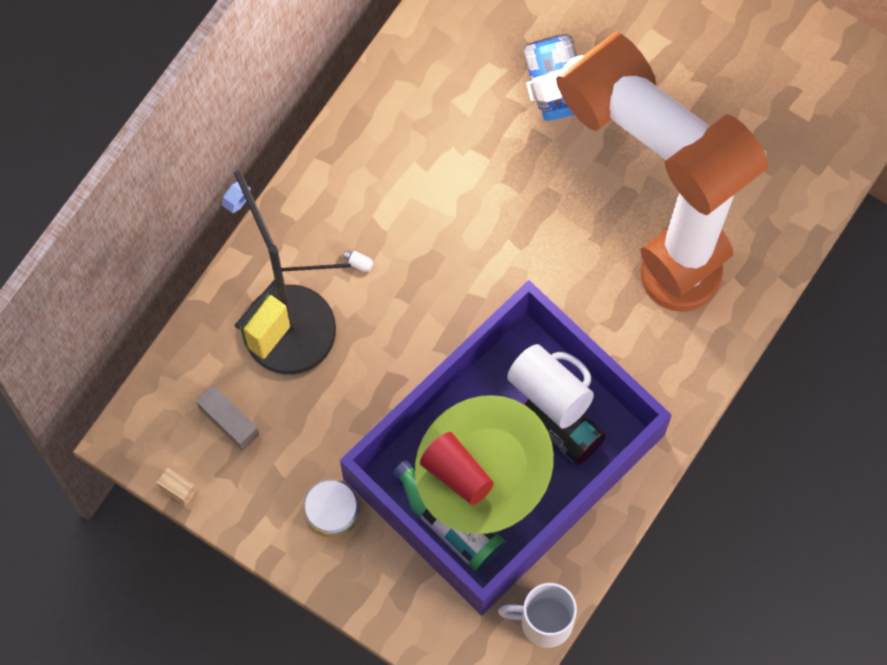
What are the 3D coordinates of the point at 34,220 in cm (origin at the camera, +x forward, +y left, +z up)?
(460.8, 75.4, 20.7)

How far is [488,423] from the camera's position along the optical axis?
3.773 m

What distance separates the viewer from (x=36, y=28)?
471.9 cm

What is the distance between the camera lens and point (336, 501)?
3.785 metres

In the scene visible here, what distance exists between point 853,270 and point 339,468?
1217mm

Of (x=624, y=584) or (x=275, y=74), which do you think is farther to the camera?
(x=624, y=584)

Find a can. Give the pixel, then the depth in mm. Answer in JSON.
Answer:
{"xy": [331, 507], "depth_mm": 3783}

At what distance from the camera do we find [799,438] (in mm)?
4486

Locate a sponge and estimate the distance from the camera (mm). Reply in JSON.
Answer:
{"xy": [265, 326], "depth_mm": 3616}

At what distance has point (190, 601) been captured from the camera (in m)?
4.402

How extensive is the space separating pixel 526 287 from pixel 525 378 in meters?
0.146

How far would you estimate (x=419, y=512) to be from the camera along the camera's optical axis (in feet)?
12.355

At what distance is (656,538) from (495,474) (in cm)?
76.7

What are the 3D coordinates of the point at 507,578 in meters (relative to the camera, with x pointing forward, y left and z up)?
(3.677, -0.094, -0.362)

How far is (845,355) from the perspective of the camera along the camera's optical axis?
453.1 cm

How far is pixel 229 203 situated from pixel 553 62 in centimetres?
54.2

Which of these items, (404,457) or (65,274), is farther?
(404,457)

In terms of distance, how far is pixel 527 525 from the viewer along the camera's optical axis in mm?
3807

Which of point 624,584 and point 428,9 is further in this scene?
point 624,584
